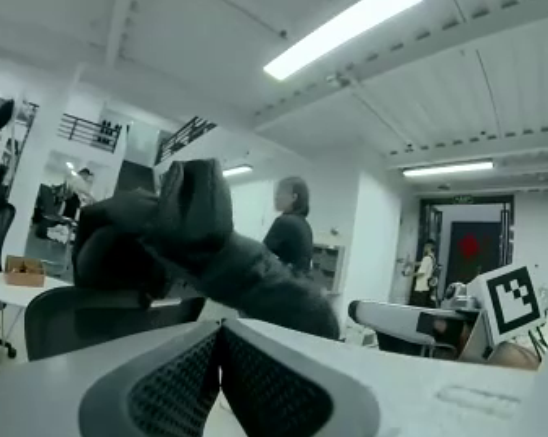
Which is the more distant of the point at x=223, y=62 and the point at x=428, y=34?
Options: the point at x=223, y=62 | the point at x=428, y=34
the point at x=223, y=62
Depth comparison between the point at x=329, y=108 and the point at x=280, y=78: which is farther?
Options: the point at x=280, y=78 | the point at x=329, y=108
the point at x=329, y=108
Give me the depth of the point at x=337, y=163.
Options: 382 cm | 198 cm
382 cm
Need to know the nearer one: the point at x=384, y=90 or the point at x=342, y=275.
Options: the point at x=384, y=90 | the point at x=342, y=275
the point at x=384, y=90
